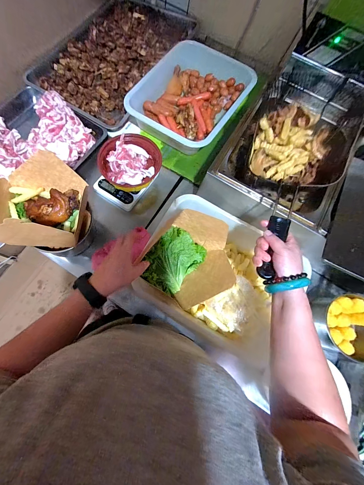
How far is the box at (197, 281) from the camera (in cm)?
48.5
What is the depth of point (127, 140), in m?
0.585
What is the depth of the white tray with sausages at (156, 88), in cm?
70.8
